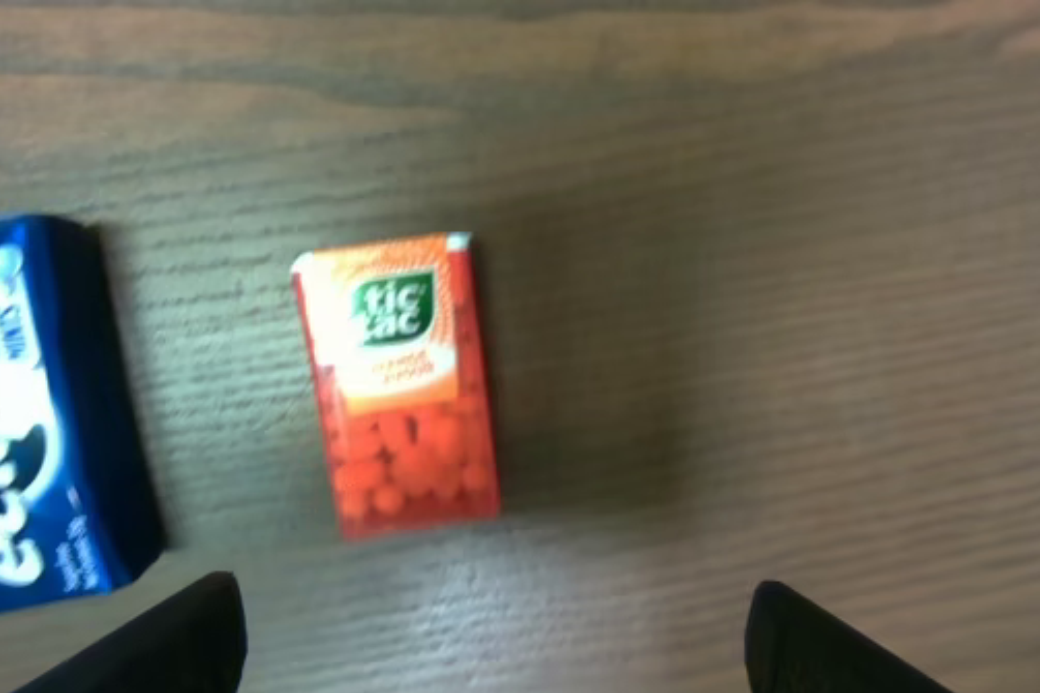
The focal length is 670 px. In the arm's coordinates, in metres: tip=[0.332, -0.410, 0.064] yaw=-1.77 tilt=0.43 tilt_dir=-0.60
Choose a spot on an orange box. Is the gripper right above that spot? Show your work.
Orange box: pixel (398, 383)
Spot straight below the gripper: (447, 518)
Gap right in the picture ≈ -0.012 m
Gap up in the picture ≈ 0.029 m
Picture right, in the arm's axes = (cos(yaw), sin(yaw)) = (cos(-1.77), sin(-1.77)) = (-0.198, -0.980)
Picture up, in the arm's axes = (-sin(yaw), cos(yaw)) = (0.980, -0.198)
Move = gap right * picture right + gap up * picture up = -0.012 * (-0.198, -0.980) + 0.029 * (0.980, -0.198) = (0.031, 0.006) m
Goal = tip + move = (0.332, -0.410) + (0.031, 0.006) = (0.363, -0.404) m
Distance to move = sqrt(0.031^2 + 0.006^2) = 0.032 m
Lined up (within 0.02 m)? 0.032 >= 0.02, so no
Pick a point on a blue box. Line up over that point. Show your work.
Blue box: pixel (3, 414)
Spot straight below the gripper: (447, 518)
Gap right in the picture ≈ -0.089 m
Gap up in the picture ≈ 0.022 m
Picture right, in the arm's axes = (cos(yaw), sin(yaw)) = (cos(-1.77), sin(-1.77)) = (-0.198, -0.980)
Picture up, in the arm's axes = (-sin(yaw), cos(yaw)) = (0.980, -0.198)
Move = gap right * picture right + gap up * picture up = -0.089 * (-0.198, -0.980) + 0.022 * (0.980, -0.198) = (0.039, 0.083) m
Goal = tip + move = (0.332, -0.410) + (0.039, 0.083) = (0.371, -0.327) m
Distance to move = sqrt(0.039^2 + 0.083^2) = 0.092 m
Lined up before the move (within 0.02 m)? 0.092 >= 0.02, so no
